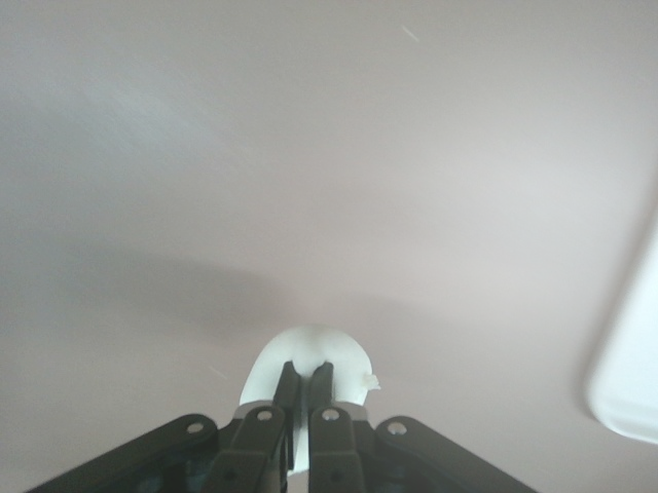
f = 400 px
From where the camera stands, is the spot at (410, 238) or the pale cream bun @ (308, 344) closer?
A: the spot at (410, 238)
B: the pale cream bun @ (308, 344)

B

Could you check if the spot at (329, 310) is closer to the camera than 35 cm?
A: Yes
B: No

A

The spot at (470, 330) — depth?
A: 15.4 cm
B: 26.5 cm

B

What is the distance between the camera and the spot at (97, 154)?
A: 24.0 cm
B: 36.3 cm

A

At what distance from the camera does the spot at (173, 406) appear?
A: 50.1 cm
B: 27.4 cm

B

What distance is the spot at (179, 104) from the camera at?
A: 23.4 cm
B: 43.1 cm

A

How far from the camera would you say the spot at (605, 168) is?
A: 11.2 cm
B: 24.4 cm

B

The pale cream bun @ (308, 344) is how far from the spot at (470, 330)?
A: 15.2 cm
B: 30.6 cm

A

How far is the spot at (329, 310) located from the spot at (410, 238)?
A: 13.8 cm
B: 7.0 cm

B

